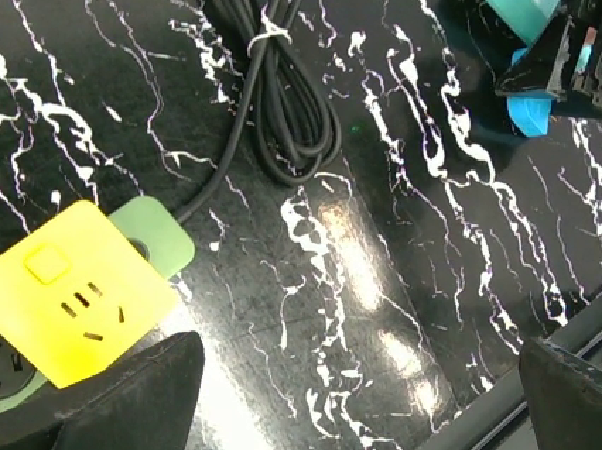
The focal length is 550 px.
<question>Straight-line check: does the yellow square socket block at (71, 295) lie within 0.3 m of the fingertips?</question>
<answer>Yes.</answer>
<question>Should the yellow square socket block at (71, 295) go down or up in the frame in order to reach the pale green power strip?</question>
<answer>Up.</answer>
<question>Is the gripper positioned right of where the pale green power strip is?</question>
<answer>Yes.</answer>
